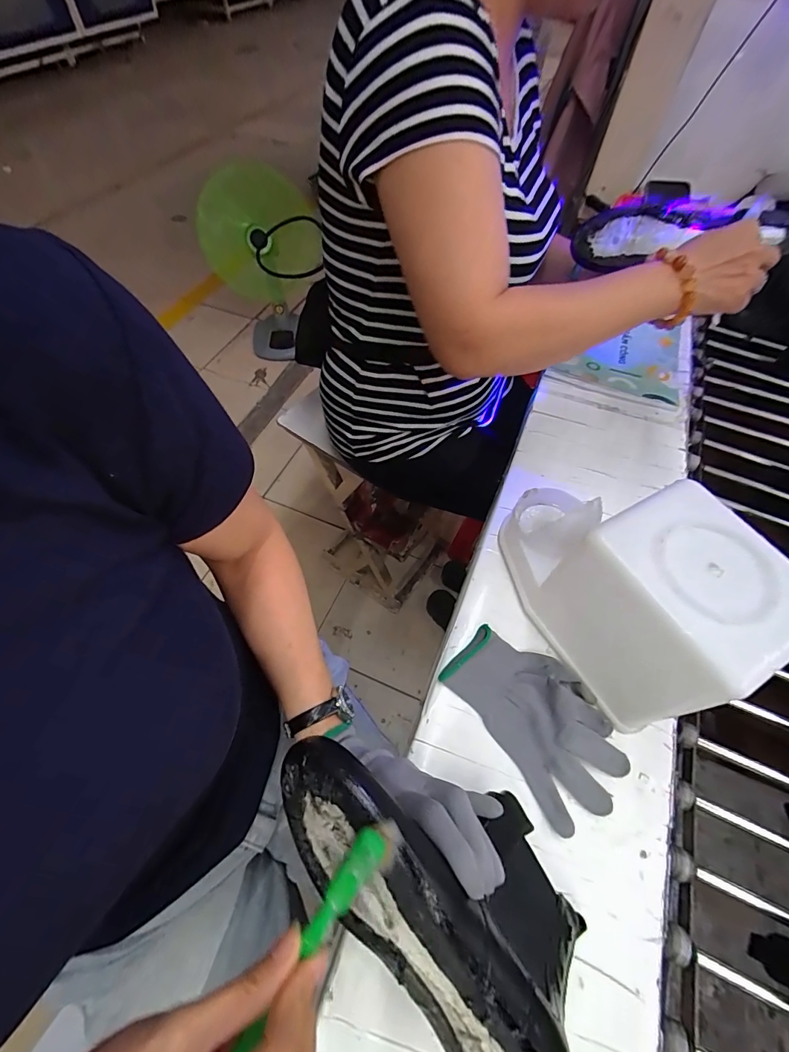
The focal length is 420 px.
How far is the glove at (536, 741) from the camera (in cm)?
40.1
